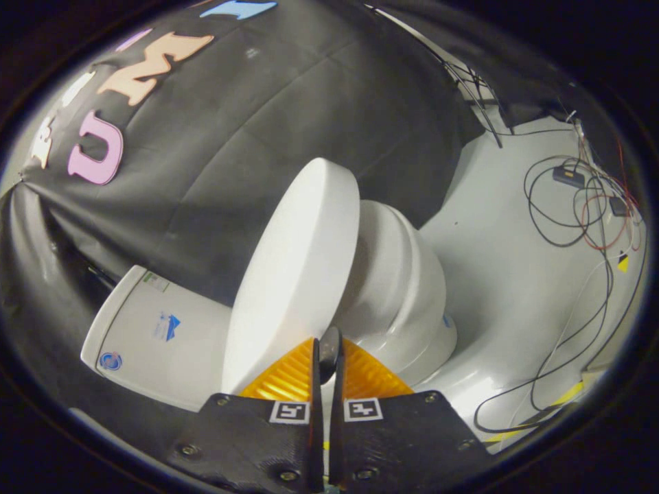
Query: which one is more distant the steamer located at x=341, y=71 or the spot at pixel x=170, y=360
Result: No steamer in this image.
